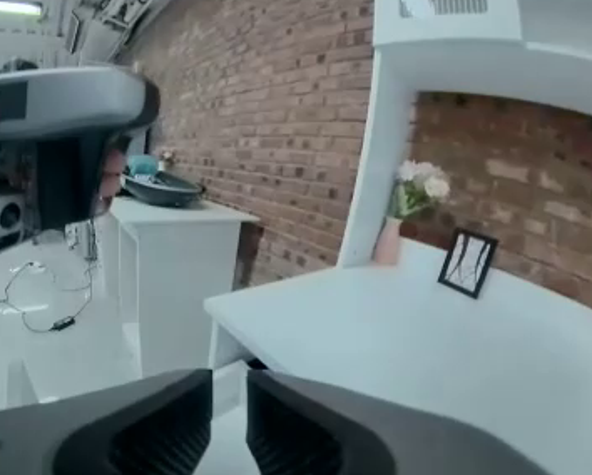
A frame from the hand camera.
**distance from camera to the vase @ (387, 245)?**
Close to 0.754 m.

**In this picture, how far from the camera is point (241, 306)?**
Its depth is about 0.339 m.

**Range to point (271, 44)?**
Around 1.122 m.

**Depth to point (189, 283), please.**
Somewhere near 0.996 m.

**As seen in the photo, which lies farther from the camera: point (194, 69) or point (345, 153)?**
The farther one is point (194, 69).

**How far is point (273, 126) from where the picture was taken?**
Point (273, 126) sits about 1.173 m away.

**Judging from the image, how far is the vase @ (387, 245) from point (273, 126)?**
~0.787 m

